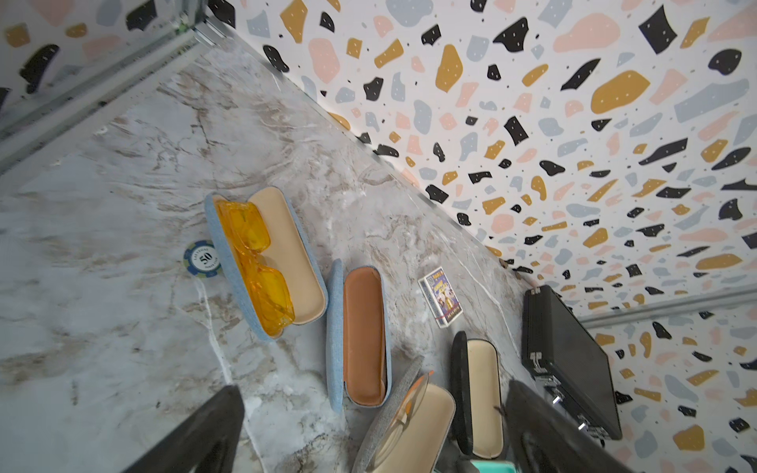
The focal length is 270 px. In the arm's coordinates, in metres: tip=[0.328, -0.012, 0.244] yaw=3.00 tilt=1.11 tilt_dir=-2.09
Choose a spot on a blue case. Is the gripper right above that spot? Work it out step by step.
Blue case: pixel (222, 245)
Spot straight below the gripper: (234, 402)
Error right in the image ≈ -0.050 m
Error up in the image ≈ 0.122 m
Image right, in the arm's axes = (cos(yaw), sin(yaw)) = (cos(3.00), sin(3.00)) = (-0.990, 0.141)
Image up, in the arm's axes = (-sin(yaw), cos(yaw)) = (-0.141, -0.990)
Move = error right * image right + error up * image up = -0.050 * (-0.990, 0.141) + 0.122 * (-0.141, -0.990) = (0.032, -0.128) m
Goal = tip + move = (0.328, -0.012) + (0.032, -0.128) = (0.360, -0.140) m
Length of the move = sqrt(0.032^2 + (-0.128)^2) = 0.132 m
Lined up (within 0.02 m)? 0.132 >= 0.02, so no
